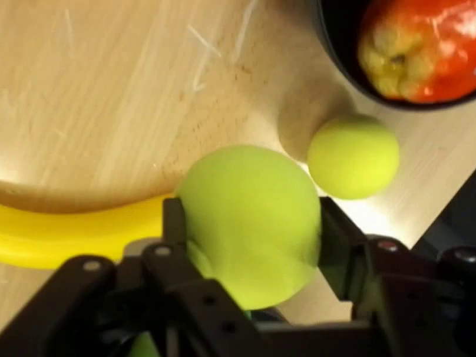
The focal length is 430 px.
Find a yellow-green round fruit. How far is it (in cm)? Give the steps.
Pixel: (354, 151)
Edges: (353, 115), (353, 199)
Span in the image = 199 - 115 = 84 px
Actual span ≈ 5.6 cm
Depth = focal length × actual span / span in the image = 430 × 5.6 / 84 = 28.7 cm
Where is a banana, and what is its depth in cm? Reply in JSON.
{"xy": [26, 239], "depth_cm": 28.4}
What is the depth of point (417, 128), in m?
0.334
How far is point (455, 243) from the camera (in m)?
1.080
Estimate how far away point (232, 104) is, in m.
0.297
